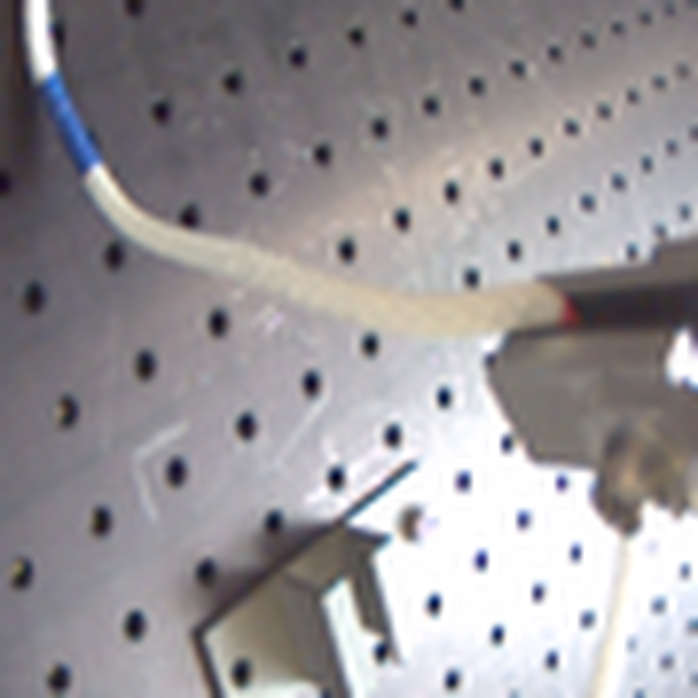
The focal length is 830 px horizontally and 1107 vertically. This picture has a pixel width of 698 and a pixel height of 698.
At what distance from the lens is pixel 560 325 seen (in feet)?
0.427

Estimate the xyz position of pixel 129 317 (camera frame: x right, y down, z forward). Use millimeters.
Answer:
(-60, -7, 220)

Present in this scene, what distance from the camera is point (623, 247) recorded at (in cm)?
34.6

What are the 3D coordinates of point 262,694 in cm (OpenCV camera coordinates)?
(-2.6, 7.8, 23.8)

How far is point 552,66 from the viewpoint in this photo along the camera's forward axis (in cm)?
32.0

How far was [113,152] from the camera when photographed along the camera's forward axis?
217 mm

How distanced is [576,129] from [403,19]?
0.301 feet

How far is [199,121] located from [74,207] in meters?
0.042

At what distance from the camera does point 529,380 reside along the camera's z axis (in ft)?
0.412

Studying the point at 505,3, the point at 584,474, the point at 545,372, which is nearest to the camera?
the point at 545,372

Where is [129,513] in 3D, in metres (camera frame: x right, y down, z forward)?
(-0.060, 0.034, 0.219)

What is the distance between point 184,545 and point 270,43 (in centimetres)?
11.6

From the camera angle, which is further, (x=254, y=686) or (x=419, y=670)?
(x=419, y=670)

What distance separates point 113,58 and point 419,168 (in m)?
0.109

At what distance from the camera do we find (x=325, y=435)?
0.256 metres

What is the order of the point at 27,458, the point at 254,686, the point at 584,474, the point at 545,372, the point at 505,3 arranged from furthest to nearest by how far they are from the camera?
the point at 584,474, the point at 505,3, the point at 254,686, the point at 27,458, the point at 545,372

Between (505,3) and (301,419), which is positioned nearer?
(301,419)

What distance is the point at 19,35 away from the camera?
0.660 ft

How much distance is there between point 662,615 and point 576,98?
18.6 cm

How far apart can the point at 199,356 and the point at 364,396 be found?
0.058 m

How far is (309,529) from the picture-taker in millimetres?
253

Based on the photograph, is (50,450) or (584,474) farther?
(584,474)

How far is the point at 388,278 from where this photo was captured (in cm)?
27.1
